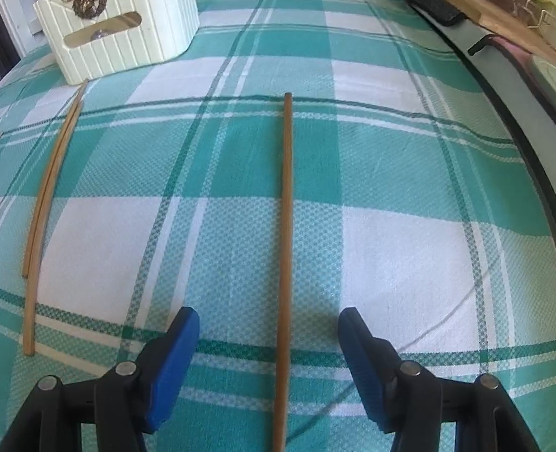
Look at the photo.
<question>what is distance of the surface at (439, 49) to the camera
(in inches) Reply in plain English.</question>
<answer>Along the camera's viewing axis, the surface at (439, 49) is 11.1 in out.</answer>
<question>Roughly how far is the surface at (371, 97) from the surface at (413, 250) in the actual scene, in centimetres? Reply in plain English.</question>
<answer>The surface at (371, 97) and the surface at (413, 250) sit about 13.6 cm from each other.</answer>
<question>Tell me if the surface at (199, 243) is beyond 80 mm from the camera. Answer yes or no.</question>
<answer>yes</answer>
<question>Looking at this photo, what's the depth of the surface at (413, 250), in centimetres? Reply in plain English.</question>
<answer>The surface at (413, 250) appears at a camera distance of 13.9 cm.</answer>
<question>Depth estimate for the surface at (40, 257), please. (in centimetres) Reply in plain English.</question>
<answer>Measured from the camera, the surface at (40, 257) is 13.5 cm away.</answer>
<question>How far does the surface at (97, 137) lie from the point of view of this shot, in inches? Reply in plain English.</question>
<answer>Looking through the camera, the surface at (97, 137) is about 7.5 in away.</answer>
